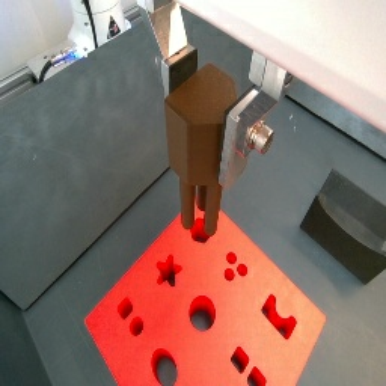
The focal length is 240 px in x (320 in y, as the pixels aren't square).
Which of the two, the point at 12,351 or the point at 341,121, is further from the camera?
the point at 341,121

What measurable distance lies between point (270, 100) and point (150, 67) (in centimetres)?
40.0

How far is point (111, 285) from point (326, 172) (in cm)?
44.8

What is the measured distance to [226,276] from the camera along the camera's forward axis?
35.4 centimetres

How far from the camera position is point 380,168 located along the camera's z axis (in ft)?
1.595

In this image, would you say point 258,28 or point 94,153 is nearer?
point 258,28

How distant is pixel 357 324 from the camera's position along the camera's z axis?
1.155 feet

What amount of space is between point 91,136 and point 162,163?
0.138m

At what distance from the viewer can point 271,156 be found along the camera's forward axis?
505 millimetres

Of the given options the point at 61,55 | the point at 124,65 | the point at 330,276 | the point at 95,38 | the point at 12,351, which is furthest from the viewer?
the point at 61,55

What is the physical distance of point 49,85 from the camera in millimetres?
371

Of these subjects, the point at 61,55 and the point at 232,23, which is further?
the point at 61,55

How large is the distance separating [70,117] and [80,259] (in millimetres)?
183

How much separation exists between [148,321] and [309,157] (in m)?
0.411

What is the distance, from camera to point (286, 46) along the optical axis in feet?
0.228

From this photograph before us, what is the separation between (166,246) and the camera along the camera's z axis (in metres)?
0.360

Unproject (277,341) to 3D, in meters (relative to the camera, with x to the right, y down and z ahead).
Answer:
(0.114, 0.140, 0.298)

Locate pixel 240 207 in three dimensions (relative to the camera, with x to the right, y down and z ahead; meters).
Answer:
(0.099, 0.018, 0.449)

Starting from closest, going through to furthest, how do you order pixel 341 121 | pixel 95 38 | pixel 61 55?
pixel 95 38 < pixel 341 121 < pixel 61 55

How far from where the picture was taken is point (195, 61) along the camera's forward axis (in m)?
0.145

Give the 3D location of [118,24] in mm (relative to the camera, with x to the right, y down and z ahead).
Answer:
(-156, -283, 520)

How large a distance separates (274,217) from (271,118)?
0.211 m

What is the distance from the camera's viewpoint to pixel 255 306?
1.042 feet
